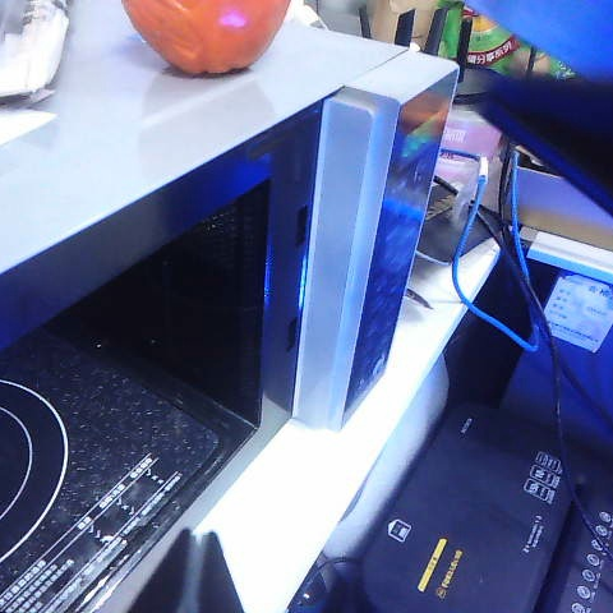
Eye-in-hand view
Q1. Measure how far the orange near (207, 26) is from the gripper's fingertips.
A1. ~0.211 m

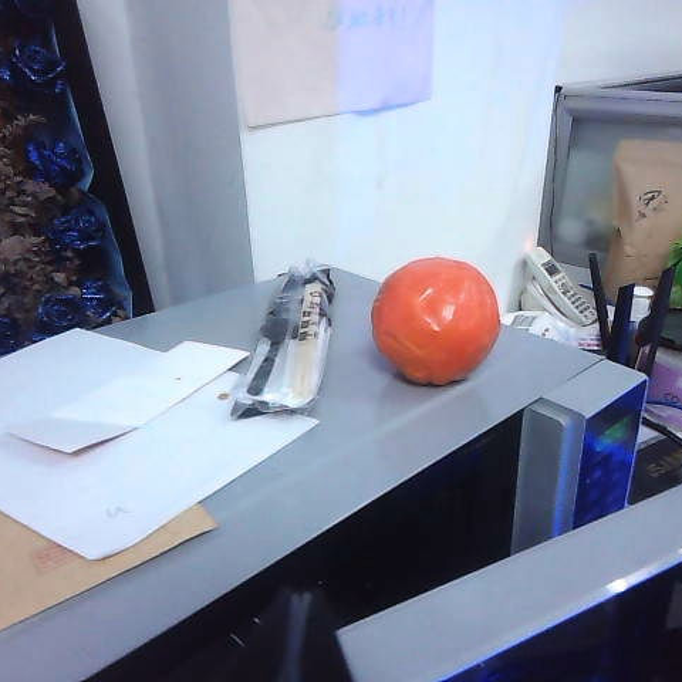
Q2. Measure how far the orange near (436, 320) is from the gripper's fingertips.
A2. ~0.266 m

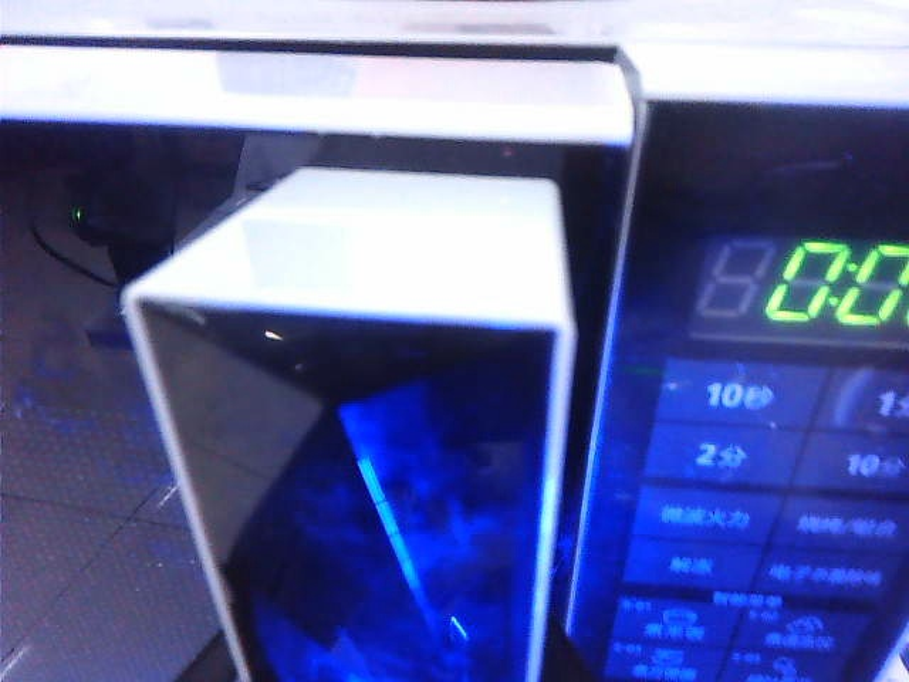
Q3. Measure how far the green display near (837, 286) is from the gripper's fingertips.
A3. ~0.083 m

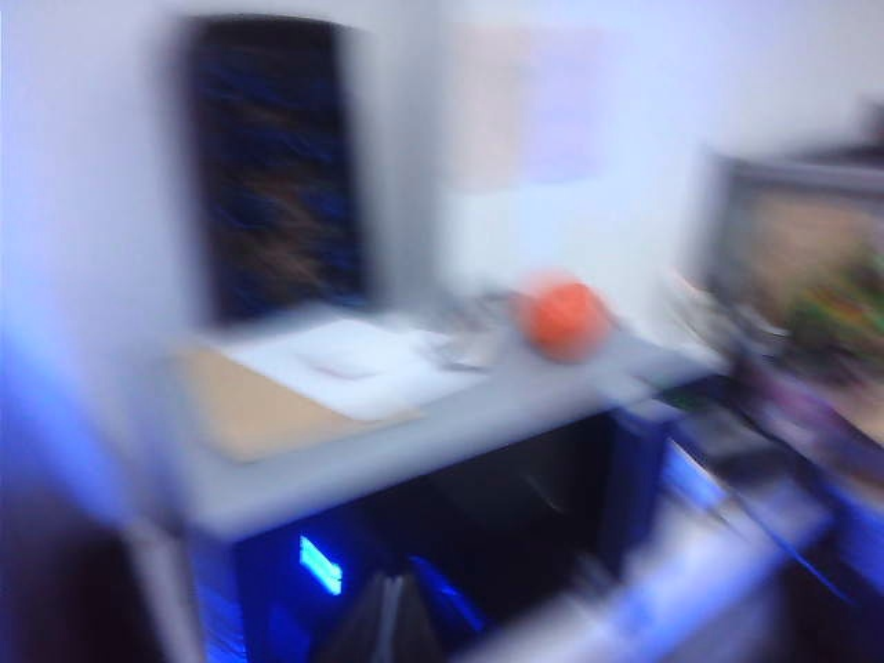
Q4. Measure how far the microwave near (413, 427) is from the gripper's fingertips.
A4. ~0.377 m

